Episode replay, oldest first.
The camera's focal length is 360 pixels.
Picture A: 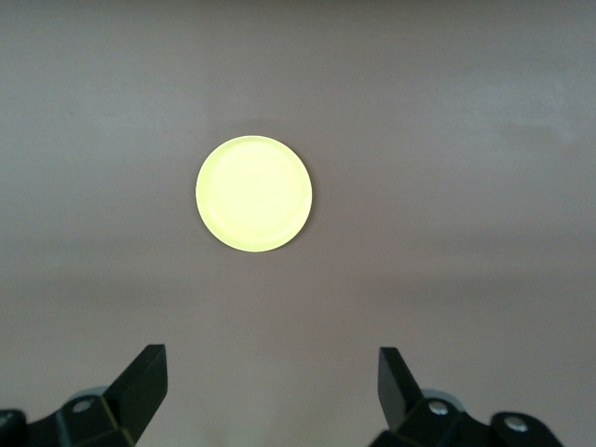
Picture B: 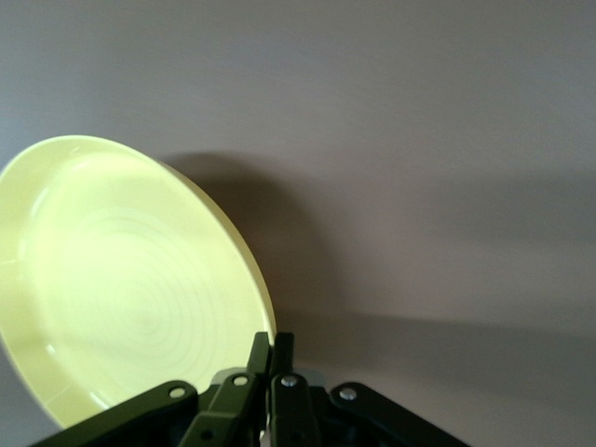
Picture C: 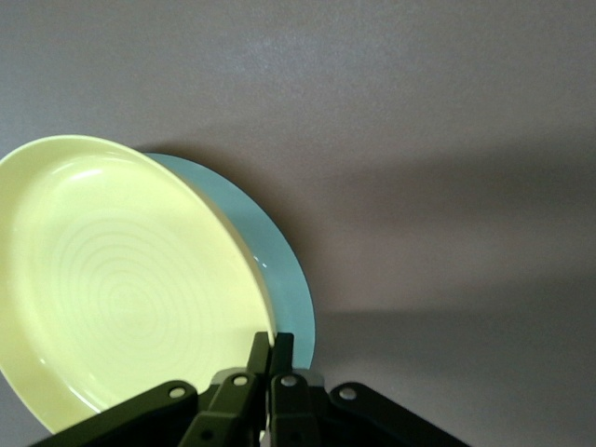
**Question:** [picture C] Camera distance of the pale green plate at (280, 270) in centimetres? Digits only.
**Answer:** 17.8

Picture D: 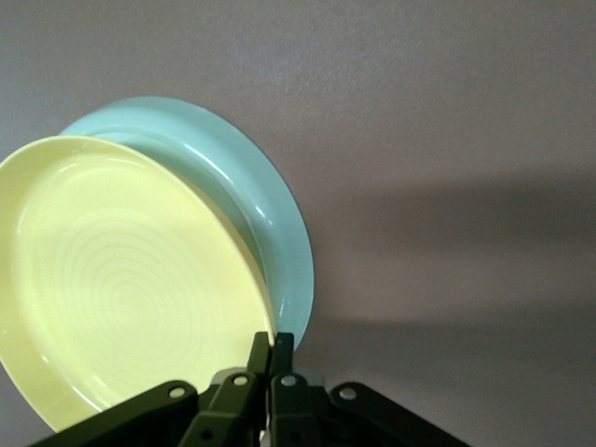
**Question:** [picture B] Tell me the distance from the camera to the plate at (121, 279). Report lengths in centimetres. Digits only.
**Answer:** 19.7

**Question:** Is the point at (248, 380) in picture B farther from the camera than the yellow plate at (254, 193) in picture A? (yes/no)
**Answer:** No.

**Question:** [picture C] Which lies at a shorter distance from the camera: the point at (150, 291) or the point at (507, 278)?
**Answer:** point at (507, 278)

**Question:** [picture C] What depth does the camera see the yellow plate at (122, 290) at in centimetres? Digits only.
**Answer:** 19.4

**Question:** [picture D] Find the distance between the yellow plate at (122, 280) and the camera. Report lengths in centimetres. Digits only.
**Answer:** 19.3

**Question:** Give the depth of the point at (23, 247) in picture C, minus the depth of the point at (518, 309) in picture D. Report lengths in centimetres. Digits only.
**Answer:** 5.0

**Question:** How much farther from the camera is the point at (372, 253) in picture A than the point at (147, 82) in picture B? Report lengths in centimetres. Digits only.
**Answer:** 40.3

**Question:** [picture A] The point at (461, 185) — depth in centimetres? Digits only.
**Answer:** 58.0

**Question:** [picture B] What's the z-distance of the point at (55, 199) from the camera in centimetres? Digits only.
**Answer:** 19.2

